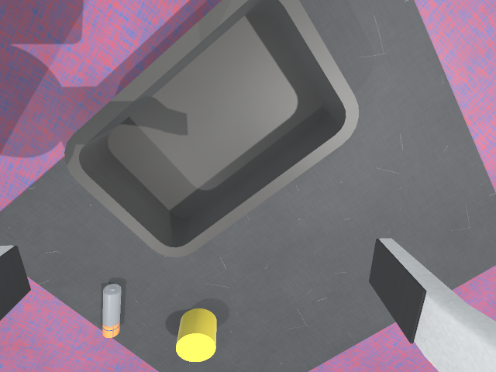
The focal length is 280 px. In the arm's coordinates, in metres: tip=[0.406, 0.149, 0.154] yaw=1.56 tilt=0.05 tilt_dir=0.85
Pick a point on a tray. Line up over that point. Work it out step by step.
Tray: pixel (215, 125)
Where the gripper would land: (216, 143)
Gap right in the picture ≈ 0.000 m
Gap up in the picture ≈ 0.013 m
Picture right, in the arm's axes = (cos(yaw), sin(yaw)) = (cos(1.56), sin(1.56)) = (0.011, 1.000)
Picture up, in the arm's axes = (-sin(yaw), cos(yaw)) = (-1.000, 0.011)
Move = gap right × picture right + gap up × picture up = 0.000 × (0.011, 1.000) + 0.013 × (-1.000, 0.011) = (-0.013, 0.000) m
Target = tip + move = (0.406, 0.149) + (-0.013, 0.000) = (0.393, 0.149) m
Distance to move = √((-0.013)² + 0.000²) = 0.013 m
Lined up to begin with (within 0.02 m)? 0.013 < 0.02, so yes
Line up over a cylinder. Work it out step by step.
Cylinder: pixel (197, 335)
Where the gripper would land: (216, 143)
Gap right in the picture ≈ -0.021 m
Gap up in the picture ≈ -0.163 m
Picture right, in the arm's axes = (cos(yaw), sin(yaw)) = (cos(1.56), sin(1.56)) = (0.011, 1.000)
Picture up, in the arm's axes = (-sin(yaw), cos(yaw)) = (-1.000, 0.011)
Move = gap right × picture right + gap up × picture up = -0.021 × (0.011, 1.000) + (-0.163) × (-1.000, 0.011) = (0.163, -0.023) m
Target = tip + move = (0.406, 0.149) + (0.163, -0.023) = (0.569, 0.126) m
Distance to move = √(0.163² + (-0.023)²) = 0.165 m
Lined up to begin with (within 0.02 m)? 0.165 ≥ 0.02, so no
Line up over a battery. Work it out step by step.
Battery: pixel (111, 310)
Where the gripper would land: (216, 143)
Gap right in the picture ≈ -0.094 m
Gap up in the picture ≈ -0.143 m
Picture right, in the arm's axes = (cos(yaw), sin(yaw)) = (cos(1.56), sin(1.56)) = (0.011, 1.000)
Picture up, in the arm's axes = (-sin(yaw), cos(yaw)) = (-1.000, 0.011)
Move = gap right × picture right + gap up × picture up = -0.094 × (0.011, 1.000) + (-0.143) × (-1.000, 0.011) = (0.142, -0.096) m
Target = tip + move = (0.406, 0.149) + (0.142, -0.096) = (0.548, 0.053) m
Distance to move = √(0.142² + (-0.096)²) = 0.171 m
Lined up to begin with (within 0.02 m)? 0.171 ≥ 0.02, so no
